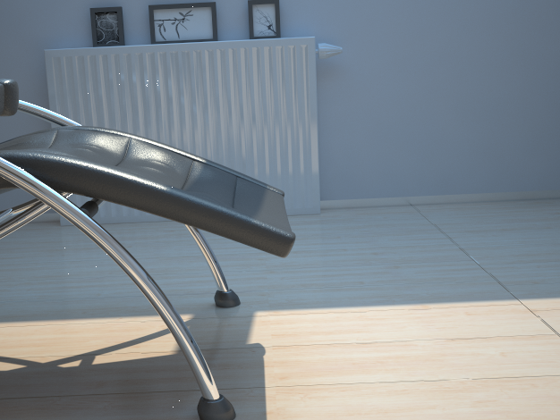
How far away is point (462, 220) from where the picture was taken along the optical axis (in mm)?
3397

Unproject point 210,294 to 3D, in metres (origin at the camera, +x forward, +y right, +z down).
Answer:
(2.45, -0.21, 0.26)

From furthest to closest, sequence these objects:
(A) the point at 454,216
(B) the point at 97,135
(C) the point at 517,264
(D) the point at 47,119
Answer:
(A) the point at 454,216 > (C) the point at 517,264 > (D) the point at 47,119 > (B) the point at 97,135

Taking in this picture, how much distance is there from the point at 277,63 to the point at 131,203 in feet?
6.85

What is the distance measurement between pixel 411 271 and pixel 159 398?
1180 mm

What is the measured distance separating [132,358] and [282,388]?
418mm

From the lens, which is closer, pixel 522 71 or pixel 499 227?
pixel 499 227

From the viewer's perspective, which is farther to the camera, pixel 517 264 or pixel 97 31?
pixel 97 31

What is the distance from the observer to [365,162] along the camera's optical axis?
3742 mm

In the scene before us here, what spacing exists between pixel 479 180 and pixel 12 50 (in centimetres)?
225

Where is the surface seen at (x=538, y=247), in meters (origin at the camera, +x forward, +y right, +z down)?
(2.89, 0.92, 0.13)

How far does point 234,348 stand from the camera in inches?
77.8

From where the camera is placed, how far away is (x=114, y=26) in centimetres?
354

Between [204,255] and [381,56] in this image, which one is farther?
[381,56]

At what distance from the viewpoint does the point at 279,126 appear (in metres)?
3.57

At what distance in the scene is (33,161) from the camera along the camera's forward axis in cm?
152

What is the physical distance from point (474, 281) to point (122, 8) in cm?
203

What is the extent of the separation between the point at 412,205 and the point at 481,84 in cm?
64

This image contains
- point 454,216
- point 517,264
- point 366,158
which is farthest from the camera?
point 366,158

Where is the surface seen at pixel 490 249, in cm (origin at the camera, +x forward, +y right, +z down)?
(287, 75, 14)

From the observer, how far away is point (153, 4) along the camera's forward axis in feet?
11.7

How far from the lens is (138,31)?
141 inches

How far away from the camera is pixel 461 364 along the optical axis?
5.99 feet
